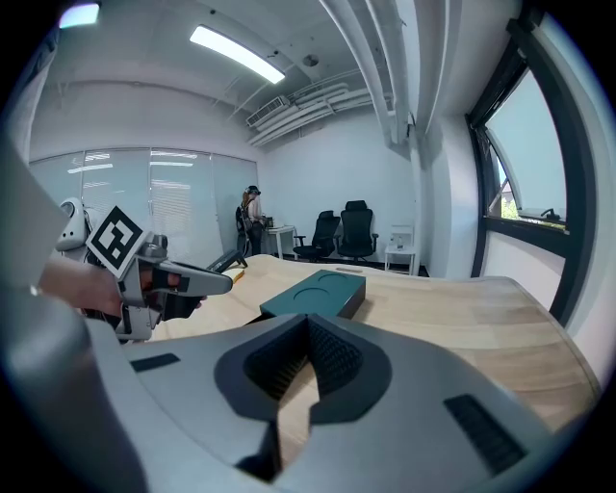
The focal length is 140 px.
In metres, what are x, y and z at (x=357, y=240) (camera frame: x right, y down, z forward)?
(0.817, -0.057, 2.330)

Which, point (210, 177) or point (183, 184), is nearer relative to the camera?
point (183, 184)

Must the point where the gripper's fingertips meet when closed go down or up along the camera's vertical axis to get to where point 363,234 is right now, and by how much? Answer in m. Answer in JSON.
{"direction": "up", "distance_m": 0.203}

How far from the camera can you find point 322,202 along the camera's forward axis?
8.844ft

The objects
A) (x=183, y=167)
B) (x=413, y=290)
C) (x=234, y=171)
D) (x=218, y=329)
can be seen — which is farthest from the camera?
(x=234, y=171)

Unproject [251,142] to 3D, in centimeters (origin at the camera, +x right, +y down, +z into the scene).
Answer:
(-125.6, -224.1, 273.3)

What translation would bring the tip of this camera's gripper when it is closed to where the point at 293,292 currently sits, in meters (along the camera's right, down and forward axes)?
(-0.030, 0.065, 0.235)

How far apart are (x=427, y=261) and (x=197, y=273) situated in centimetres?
257.4

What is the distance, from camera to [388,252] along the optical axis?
181.0cm

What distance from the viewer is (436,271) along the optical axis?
4.370 feet

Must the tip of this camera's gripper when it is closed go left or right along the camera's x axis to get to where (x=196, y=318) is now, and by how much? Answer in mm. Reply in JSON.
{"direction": "left", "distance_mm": 320}

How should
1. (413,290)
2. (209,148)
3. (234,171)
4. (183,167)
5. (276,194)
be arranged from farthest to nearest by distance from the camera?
1. (276,194)
2. (234,171)
3. (209,148)
4. (183,167)
5. (413,290)

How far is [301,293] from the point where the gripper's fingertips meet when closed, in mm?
241

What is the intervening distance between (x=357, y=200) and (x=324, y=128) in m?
1.585

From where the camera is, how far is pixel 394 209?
209.5 centimetres

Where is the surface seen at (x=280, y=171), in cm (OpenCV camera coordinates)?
(-62.1, -161.4, 303.8)

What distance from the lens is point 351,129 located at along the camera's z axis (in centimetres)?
212.0

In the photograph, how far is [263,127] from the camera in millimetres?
2390

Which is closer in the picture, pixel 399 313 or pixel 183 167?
pixel 399 313

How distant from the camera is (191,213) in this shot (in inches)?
81.69

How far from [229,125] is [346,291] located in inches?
147.93

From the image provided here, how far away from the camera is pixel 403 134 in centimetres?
142.0

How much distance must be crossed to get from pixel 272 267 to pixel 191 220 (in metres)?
2.324

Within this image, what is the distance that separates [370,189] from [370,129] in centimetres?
105.7

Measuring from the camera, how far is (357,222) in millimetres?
2287

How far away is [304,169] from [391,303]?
2928 mm

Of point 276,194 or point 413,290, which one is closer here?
point 413,290
